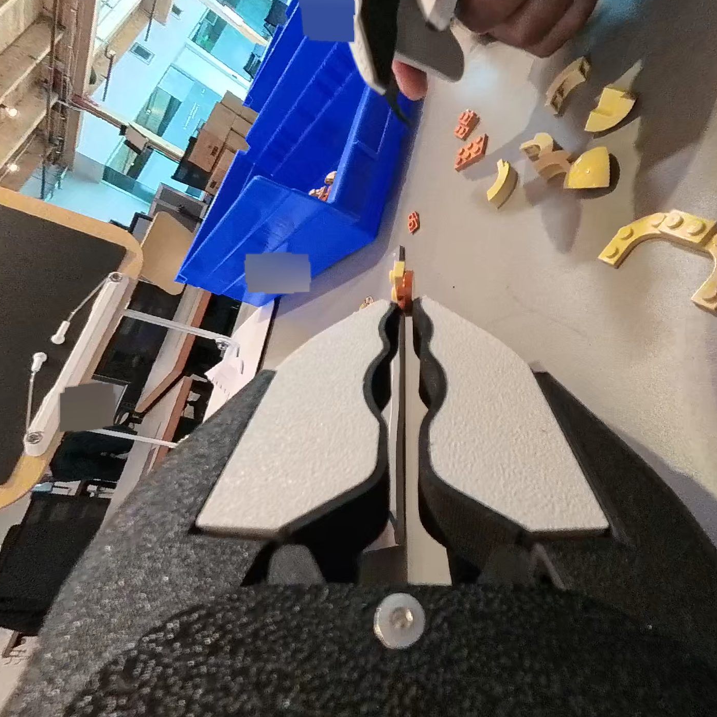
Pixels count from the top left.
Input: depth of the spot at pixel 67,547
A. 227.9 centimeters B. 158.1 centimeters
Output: A. 227.9 centimeters
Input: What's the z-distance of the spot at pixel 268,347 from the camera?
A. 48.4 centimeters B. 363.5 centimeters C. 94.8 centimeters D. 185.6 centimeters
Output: A. 48.4 centimeters
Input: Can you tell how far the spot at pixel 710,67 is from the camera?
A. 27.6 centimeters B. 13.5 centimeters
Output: B. 13.5 centimeters
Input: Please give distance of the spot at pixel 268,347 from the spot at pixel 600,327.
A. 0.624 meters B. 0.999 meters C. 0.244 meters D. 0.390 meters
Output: D. 0.390 meters
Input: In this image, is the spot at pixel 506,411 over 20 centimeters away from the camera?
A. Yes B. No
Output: B. No
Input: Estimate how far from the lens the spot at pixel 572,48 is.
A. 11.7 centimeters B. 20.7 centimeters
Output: B. 20.7 centimeters
